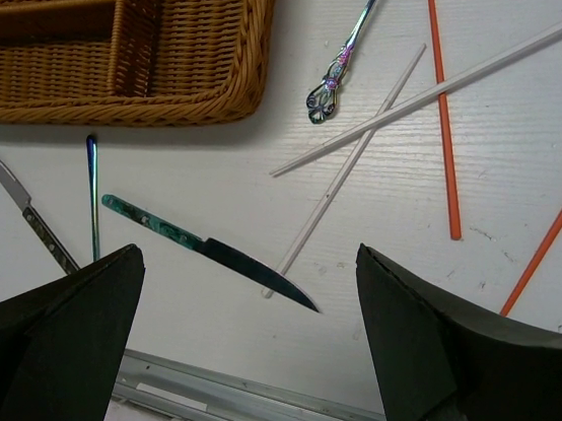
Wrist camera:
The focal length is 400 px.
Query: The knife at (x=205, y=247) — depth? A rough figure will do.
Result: 347 mm
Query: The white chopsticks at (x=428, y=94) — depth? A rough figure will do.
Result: 293 mm
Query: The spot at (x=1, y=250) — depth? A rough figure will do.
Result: 434 mm
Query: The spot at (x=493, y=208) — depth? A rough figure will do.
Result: 281 mm
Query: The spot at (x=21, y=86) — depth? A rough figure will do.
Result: 426 mm
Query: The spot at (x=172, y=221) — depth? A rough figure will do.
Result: 363 mm
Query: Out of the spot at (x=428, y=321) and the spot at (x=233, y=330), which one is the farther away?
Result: The spot at (x=233, y=330)
